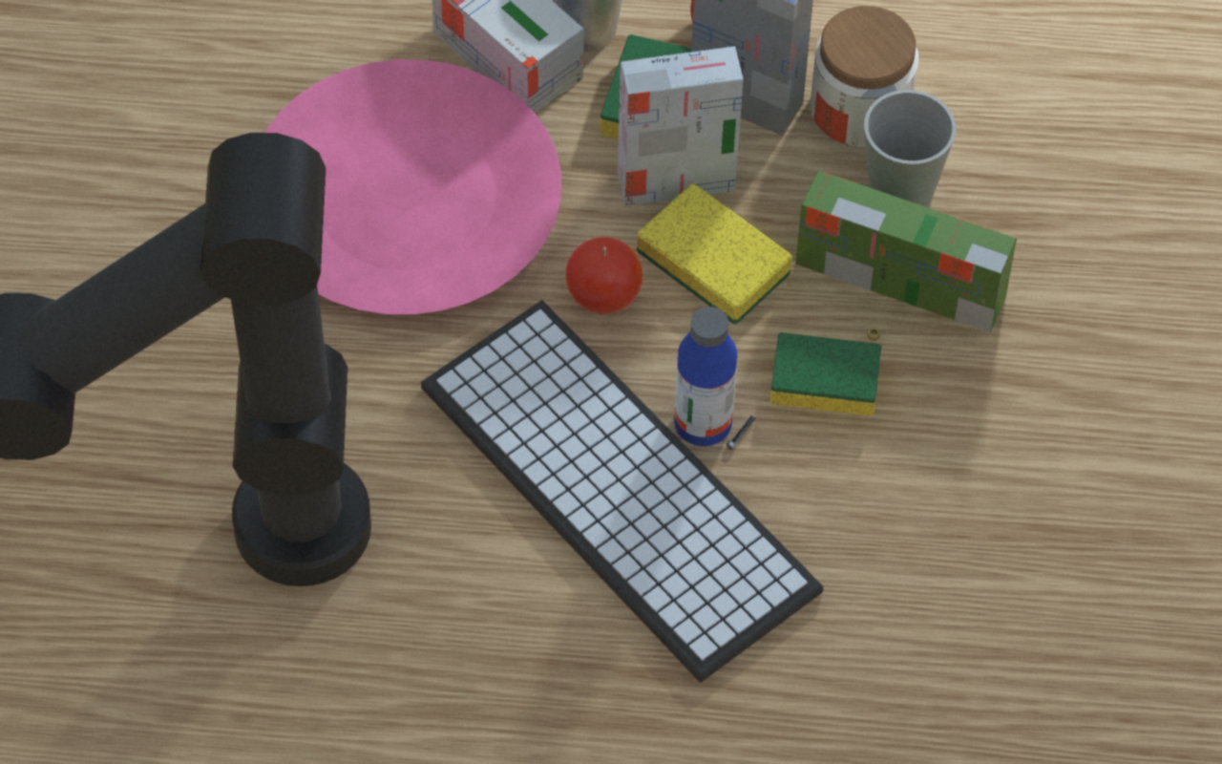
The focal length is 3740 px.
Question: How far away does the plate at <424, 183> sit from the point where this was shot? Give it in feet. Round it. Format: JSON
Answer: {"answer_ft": 11}

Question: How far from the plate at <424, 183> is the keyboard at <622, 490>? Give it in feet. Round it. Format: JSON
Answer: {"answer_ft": 1}

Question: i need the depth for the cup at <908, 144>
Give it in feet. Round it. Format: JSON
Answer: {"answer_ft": 11}

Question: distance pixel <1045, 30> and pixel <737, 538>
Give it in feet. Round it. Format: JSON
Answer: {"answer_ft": 2}

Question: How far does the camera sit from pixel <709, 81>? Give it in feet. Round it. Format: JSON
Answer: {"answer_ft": 10}

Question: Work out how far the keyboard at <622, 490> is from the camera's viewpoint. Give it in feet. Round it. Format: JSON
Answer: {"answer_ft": 10}

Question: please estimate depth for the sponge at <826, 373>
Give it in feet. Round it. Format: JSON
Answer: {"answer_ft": 10}

